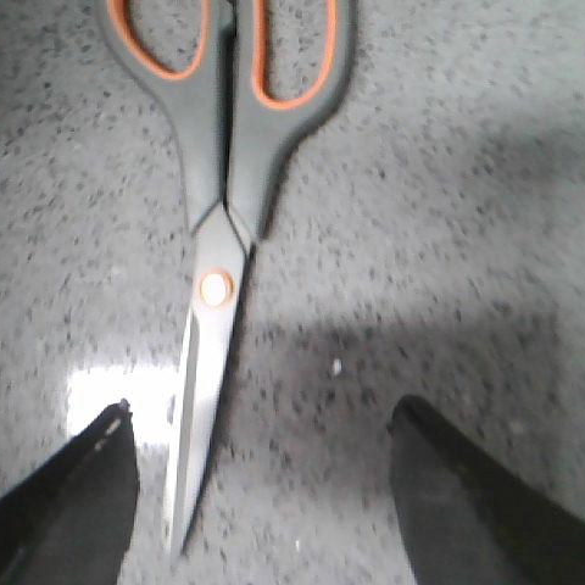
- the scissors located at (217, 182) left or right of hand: left
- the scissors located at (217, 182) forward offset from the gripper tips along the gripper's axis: 8.0 centimetres
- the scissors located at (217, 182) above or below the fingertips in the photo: above
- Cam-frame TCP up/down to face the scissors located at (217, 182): up
